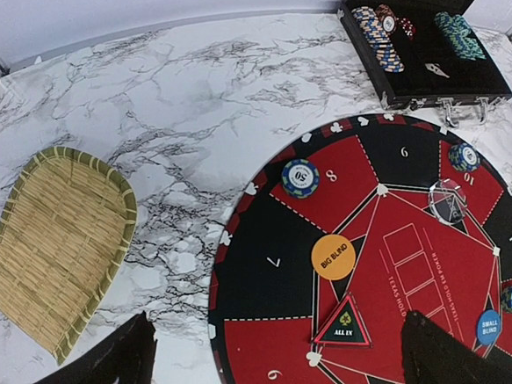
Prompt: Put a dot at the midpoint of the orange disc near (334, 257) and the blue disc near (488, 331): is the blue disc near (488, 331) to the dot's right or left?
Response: right

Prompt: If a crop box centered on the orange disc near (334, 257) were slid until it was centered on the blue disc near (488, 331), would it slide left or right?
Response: right

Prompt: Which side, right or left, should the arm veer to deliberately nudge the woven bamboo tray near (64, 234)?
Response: left

